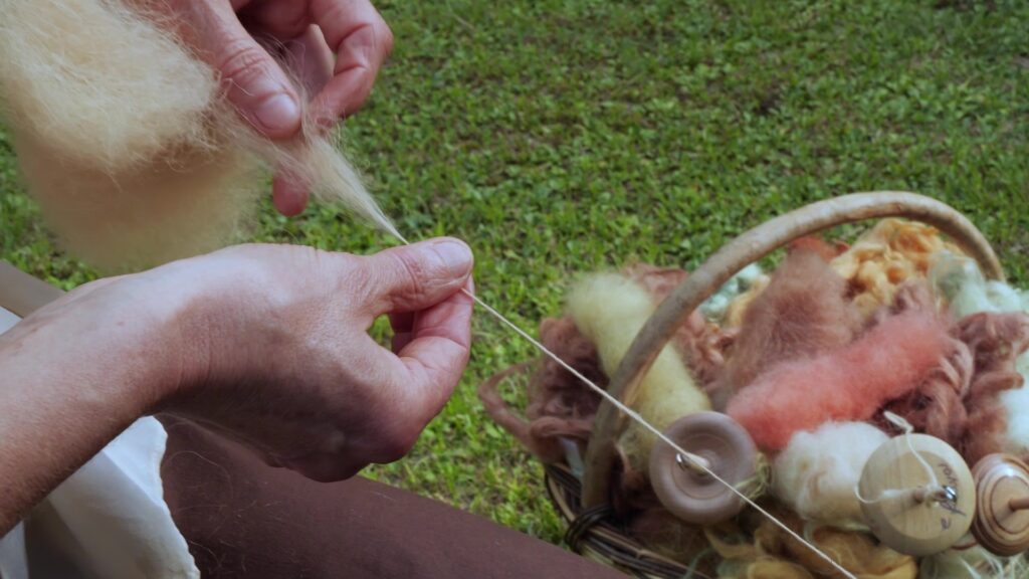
What is the distance between the camera and the wicker basket seen at <661, 328>?
101.1 centimeters
How much distance separates the camera from the white wool roving seen at <612, 341>?
114.6 centimeters
How much is the distance from the pink wool roving seen at <841, 379> to the white wool roving seen at <612, 341>?
16.8 centimeters
